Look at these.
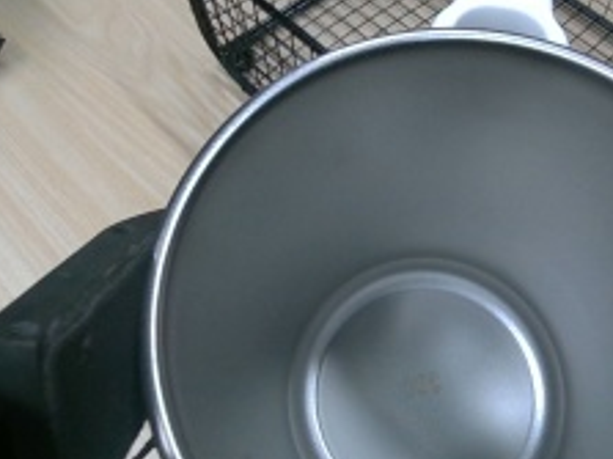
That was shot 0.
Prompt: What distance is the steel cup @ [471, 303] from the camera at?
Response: 105 mm

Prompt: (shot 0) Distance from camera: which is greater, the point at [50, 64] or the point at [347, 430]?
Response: the point at [50, 64]

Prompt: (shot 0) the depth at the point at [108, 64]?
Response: 395 mm

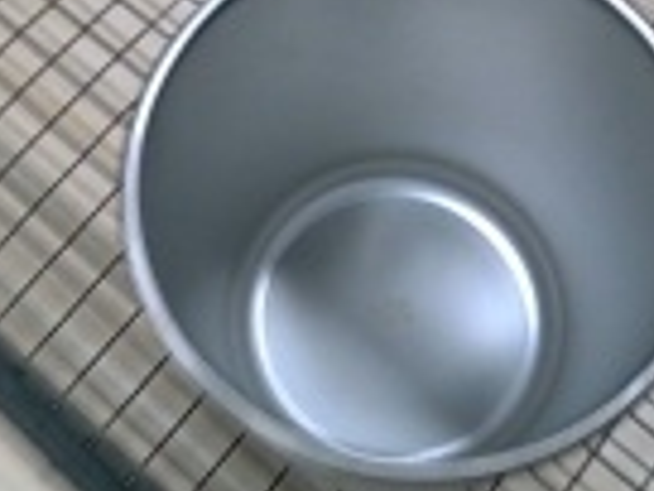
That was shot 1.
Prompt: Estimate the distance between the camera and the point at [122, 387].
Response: 253 mm

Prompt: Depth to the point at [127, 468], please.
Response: 247 mm

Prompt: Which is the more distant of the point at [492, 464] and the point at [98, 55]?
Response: the point at [98, 55]

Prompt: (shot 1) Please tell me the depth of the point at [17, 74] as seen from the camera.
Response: 282 mm

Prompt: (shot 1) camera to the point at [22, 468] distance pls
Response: 251 mm

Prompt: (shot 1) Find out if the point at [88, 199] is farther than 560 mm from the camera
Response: no

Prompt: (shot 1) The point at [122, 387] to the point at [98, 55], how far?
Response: 92 mm

